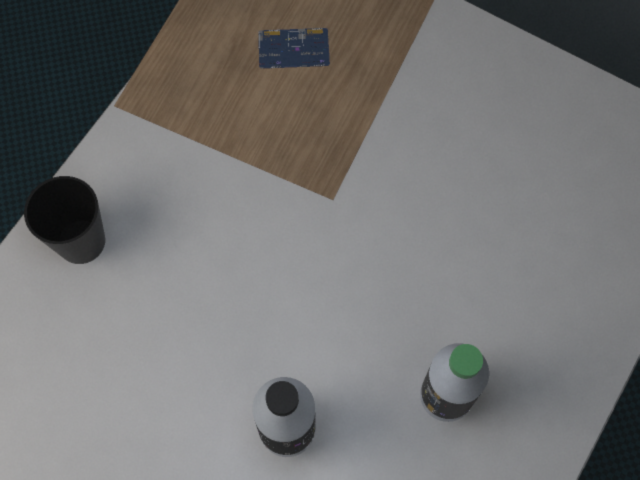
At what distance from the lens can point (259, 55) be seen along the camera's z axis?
3.913 ft

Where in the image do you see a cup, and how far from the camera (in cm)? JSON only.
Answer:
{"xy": [66, 218], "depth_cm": 109.7}

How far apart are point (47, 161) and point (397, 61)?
3.260 feet

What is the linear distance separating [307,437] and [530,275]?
12.56 inches

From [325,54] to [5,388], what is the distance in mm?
537

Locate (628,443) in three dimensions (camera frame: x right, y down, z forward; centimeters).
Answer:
(55.2, 36.4, 174.8)

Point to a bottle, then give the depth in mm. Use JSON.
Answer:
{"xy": [454, 382], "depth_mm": 918}

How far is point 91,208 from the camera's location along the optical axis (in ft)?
3.52

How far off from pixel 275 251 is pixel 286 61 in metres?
0.25

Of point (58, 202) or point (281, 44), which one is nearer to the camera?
point (58, 202)

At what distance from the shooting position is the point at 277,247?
1104mm

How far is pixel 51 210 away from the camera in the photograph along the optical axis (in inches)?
42.05

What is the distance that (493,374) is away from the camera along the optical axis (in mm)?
1051

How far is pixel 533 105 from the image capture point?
117.0 cm

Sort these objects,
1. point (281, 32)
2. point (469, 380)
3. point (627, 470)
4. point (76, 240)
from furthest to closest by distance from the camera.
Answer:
point (627, 470) > point (281, 32) > point (76, 240) > point (469, 380)

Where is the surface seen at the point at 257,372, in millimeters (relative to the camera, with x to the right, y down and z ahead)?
(-67, 143, 1051)

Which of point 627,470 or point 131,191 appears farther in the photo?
point 627,470

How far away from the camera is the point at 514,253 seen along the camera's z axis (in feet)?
3.61

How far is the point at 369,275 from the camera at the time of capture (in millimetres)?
1092
